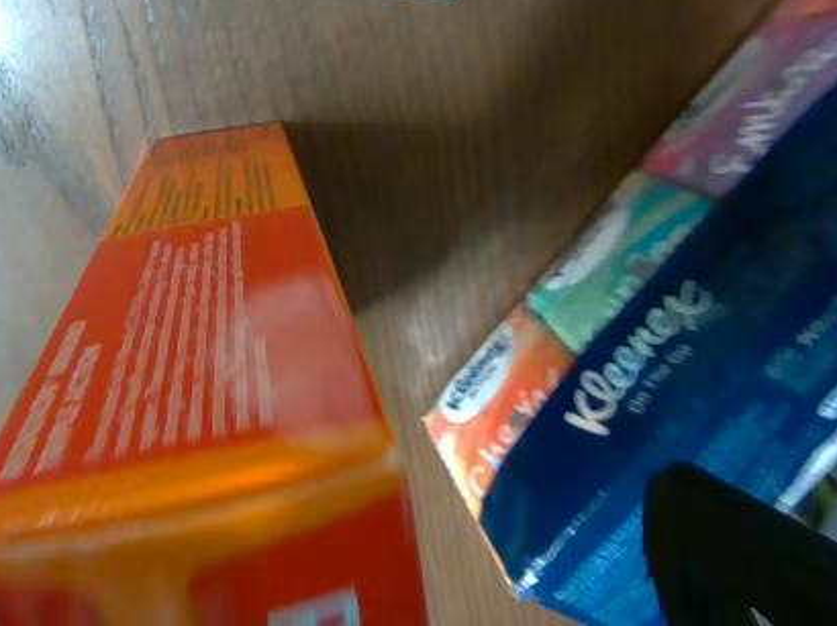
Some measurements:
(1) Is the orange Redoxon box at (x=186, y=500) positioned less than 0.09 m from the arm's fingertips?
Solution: yep
